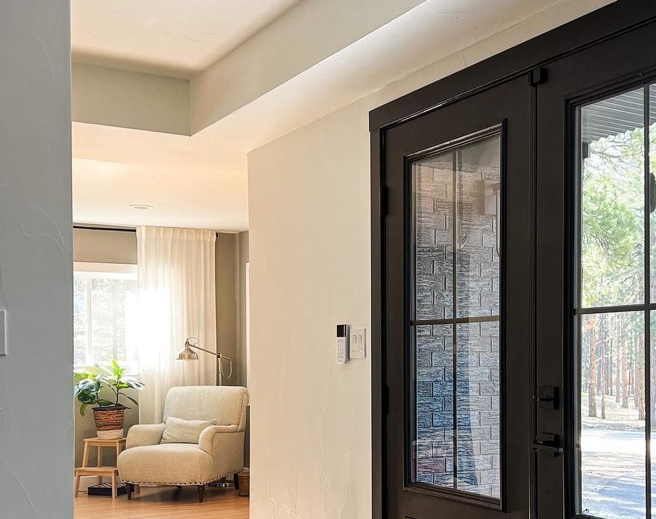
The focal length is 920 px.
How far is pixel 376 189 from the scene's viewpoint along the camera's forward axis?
3412 millimetres

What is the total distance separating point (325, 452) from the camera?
12.5 feet

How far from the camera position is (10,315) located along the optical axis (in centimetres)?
215

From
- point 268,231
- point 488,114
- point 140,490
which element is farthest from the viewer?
point 140,490

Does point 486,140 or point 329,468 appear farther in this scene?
point 329,468

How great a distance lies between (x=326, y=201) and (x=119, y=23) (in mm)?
1063

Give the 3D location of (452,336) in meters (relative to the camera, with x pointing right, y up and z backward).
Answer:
(0.41, -0.25, -3.02)

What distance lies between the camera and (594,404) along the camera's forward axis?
2407 millimetres

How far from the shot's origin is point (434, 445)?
3.10 m

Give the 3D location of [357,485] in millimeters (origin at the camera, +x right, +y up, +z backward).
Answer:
(114, -873, -3554)

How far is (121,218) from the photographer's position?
8.20 meters

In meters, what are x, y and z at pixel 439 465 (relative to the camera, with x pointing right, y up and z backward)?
(0.37, -0.69, -3.07)

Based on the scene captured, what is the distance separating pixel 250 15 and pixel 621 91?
151 cm

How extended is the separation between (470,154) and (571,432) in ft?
3.17

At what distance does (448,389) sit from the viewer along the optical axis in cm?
303

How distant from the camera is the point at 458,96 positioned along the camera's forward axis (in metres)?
2.97

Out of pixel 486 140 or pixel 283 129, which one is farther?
pixel 283 129

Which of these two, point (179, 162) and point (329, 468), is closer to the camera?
point (329, 468)

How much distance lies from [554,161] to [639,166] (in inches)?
11.8

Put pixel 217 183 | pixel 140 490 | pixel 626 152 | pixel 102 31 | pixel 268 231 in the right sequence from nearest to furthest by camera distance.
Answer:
pixel 626 152
pixel 102 31
pixel 268 231
pixel 217 183
pixel 140 490

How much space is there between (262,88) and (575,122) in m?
1.42

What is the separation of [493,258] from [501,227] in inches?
4.0

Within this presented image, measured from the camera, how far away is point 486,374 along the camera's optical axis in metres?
2.84
